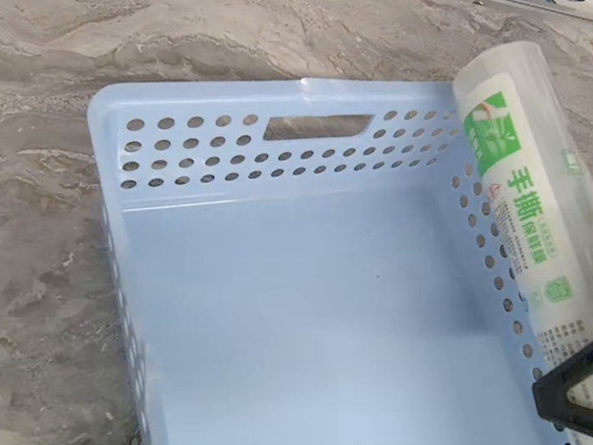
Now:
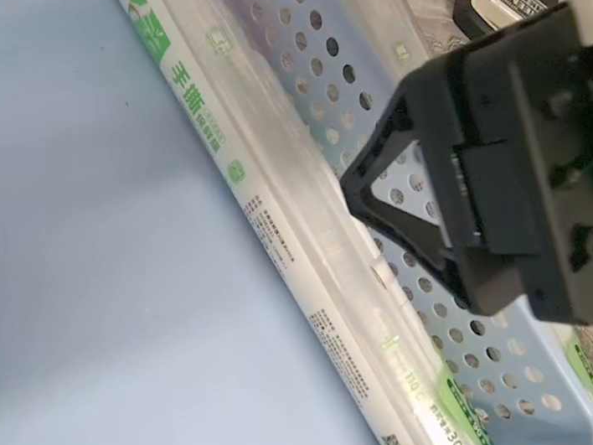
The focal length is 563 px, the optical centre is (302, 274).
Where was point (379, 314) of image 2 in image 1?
out of view
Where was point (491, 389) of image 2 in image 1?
out of view
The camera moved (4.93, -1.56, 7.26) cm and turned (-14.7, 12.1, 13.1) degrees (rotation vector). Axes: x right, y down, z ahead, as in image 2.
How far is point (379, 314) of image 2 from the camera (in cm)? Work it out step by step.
Match in image 1: out of view, so can't triangulate
Depth ≈ 26.2 cm
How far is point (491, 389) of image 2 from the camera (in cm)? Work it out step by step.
Match in image 1: out of view, so can't triangulate
Depth ≈ 28.1 cm
